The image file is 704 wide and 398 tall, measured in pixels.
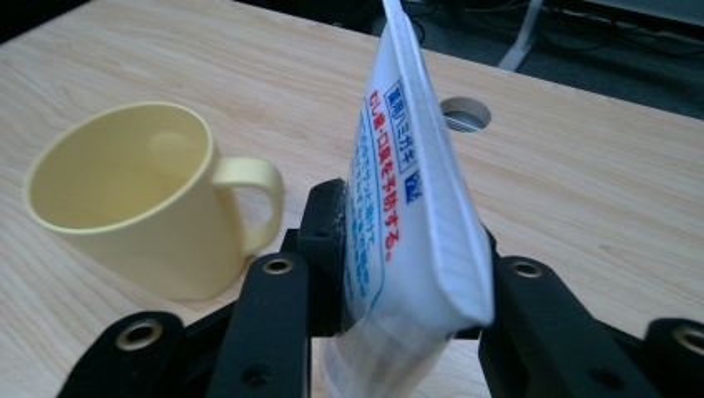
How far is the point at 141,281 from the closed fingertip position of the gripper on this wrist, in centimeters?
15.4

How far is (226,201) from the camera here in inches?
7.62

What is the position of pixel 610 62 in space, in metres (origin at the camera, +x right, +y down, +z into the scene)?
(1.034, -0.546, 1.429)

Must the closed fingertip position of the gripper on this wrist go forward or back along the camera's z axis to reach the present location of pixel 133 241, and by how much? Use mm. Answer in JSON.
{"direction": "forward", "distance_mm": 46}

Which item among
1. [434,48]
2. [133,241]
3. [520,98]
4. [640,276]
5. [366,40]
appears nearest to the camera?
[133,241]

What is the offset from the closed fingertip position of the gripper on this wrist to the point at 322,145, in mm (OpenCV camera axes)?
(-33, -53, 202)

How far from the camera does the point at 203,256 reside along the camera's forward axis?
0.640ft

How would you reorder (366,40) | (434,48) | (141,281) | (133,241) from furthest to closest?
(434,48)
(366,40)
(141,281)
(133,241)

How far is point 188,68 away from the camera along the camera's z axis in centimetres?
39.7

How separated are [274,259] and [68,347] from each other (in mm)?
227

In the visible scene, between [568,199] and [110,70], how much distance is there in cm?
47.6

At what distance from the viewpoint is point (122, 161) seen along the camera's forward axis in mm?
213

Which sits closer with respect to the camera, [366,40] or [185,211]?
[185,211]

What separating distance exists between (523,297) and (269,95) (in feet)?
1.11

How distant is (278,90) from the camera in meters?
0.36

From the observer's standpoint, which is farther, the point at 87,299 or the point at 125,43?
the point at 125,43

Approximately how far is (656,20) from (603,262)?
5.923 feet

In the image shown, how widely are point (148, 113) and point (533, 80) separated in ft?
1.12

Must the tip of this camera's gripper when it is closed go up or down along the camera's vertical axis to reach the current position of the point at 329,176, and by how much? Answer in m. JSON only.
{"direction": "up", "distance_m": 0.024}

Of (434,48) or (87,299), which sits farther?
(434,48)

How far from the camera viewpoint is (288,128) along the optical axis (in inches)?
12.97

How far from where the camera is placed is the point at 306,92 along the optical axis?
36.1 centimetres

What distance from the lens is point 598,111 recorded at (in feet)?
1.06

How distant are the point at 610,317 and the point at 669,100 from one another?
1.51 meters

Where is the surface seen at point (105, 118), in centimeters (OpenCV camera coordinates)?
(-13.4, -4.4, 19.5)

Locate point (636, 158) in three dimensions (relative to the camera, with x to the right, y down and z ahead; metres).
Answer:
(0.231, -0.033, 0.289)

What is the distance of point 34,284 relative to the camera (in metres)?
0.25
